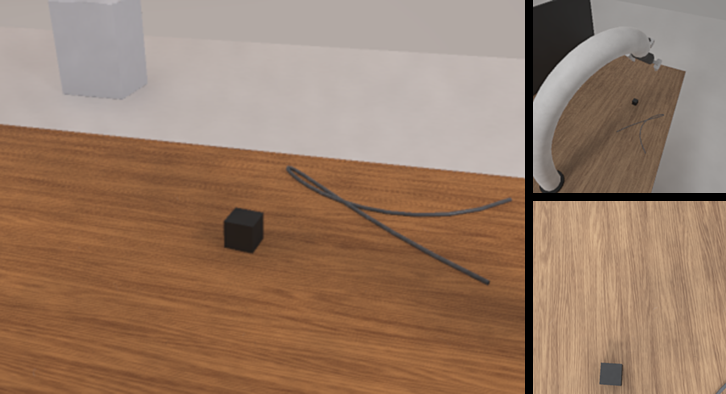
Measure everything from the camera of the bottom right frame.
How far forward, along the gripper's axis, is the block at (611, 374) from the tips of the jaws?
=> approximately 20.8cm
